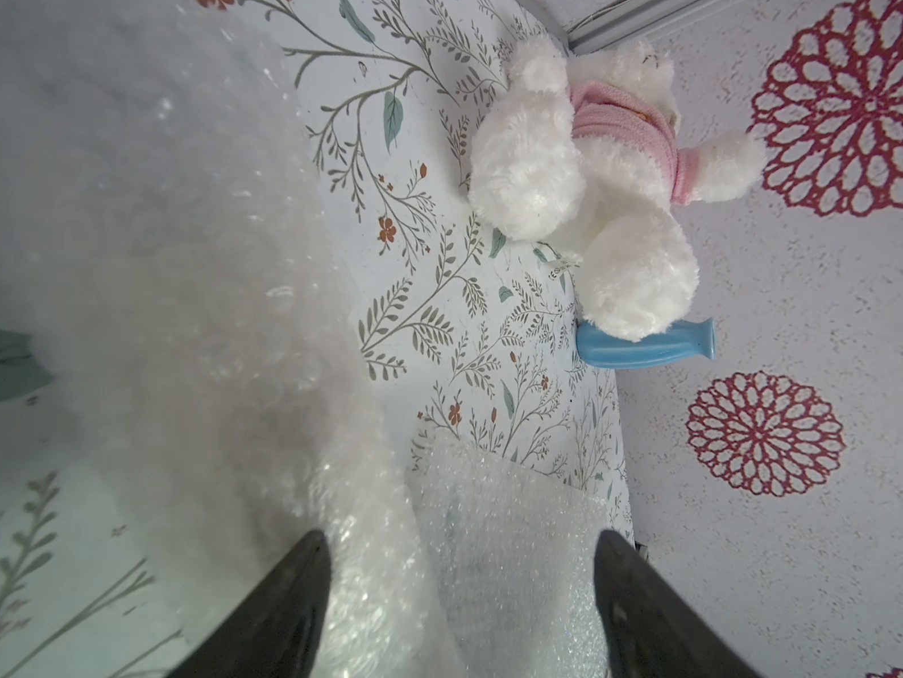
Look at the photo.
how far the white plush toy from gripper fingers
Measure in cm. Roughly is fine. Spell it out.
Thirty-three centimetres.
